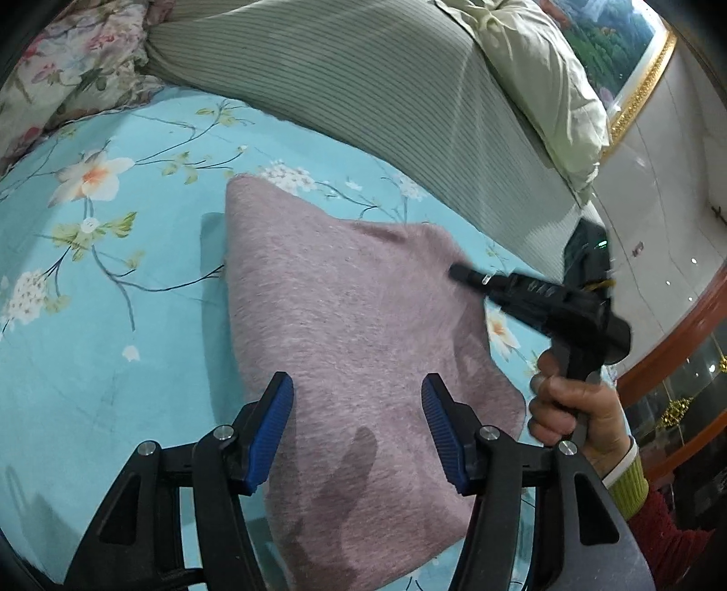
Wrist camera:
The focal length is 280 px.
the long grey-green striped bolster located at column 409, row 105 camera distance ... 0.378 metres
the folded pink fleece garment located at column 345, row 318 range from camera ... 0.183 metres
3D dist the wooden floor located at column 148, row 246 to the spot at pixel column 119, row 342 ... Wooden floor not found
